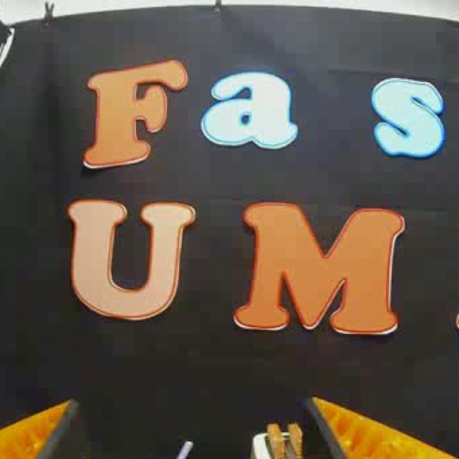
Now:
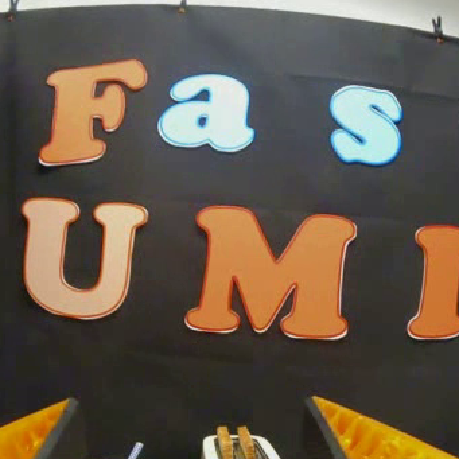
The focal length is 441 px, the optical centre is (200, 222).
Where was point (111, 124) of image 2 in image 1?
[154, 125]
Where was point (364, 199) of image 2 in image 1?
[409, 192]
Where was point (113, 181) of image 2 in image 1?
[159, 181]
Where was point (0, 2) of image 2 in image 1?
[36, 8]
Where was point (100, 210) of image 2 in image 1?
[147, 211]
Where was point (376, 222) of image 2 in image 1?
[422, 215]
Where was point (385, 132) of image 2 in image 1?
[428, 124]
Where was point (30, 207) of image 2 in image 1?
[76, 210]
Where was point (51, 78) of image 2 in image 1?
[92, 82]
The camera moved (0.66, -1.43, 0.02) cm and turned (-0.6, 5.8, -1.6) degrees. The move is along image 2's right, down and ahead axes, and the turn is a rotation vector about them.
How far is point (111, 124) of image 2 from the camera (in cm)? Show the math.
In image 1: (154, 125)
Lens distortion: too large to triangulate
Depth ≈ 101.3 cm
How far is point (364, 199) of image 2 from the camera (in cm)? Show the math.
In image 1: (409, 192)
Lens distortion: too large to triangulate
Depth ≈ 93.9 cm
